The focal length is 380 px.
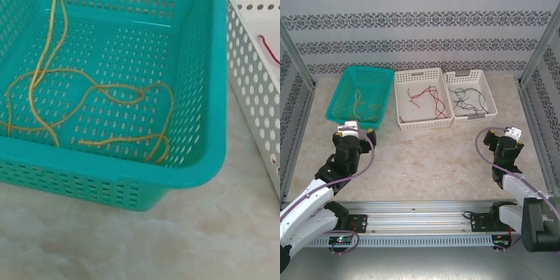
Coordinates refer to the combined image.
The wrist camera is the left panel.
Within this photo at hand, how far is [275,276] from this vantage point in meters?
0.31

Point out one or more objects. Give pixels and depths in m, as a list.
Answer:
- teal basket (36, 156): 0.232 m

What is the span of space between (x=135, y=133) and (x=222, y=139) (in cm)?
14.1

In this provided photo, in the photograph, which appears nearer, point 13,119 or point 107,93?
point 13,119

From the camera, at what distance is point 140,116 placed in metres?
0.40

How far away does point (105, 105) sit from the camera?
40.4 centimetres

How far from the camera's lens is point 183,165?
0.28 metres

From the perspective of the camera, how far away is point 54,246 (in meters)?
0.31

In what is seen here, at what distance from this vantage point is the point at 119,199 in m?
0.31

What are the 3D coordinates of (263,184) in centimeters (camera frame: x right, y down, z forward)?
(11.1, 3.9, 36.4)

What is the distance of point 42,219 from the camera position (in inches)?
12.58

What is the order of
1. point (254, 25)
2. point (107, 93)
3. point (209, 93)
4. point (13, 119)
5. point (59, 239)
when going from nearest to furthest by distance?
point (209, 93)
point (59, 239)
point (13, 119)
point (107, 93)
point (254, 25)

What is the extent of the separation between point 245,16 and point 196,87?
26.0 cm

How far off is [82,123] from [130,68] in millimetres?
105

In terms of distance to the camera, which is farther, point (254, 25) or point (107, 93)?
point (254, 25)

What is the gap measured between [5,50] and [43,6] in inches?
4.43

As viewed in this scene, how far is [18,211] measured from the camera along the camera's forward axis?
322 millimetres

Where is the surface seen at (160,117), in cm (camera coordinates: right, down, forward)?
(2.0, -2.4, 40.0)
